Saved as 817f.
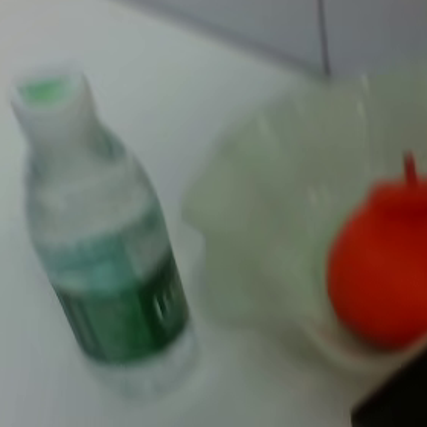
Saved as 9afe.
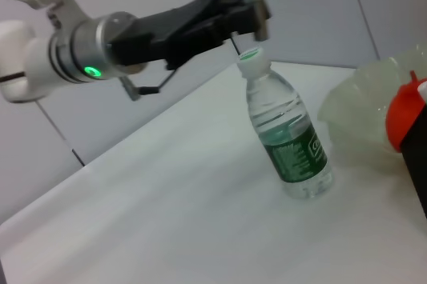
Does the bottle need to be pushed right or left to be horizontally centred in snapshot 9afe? left
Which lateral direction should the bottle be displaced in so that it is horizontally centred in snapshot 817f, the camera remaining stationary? right
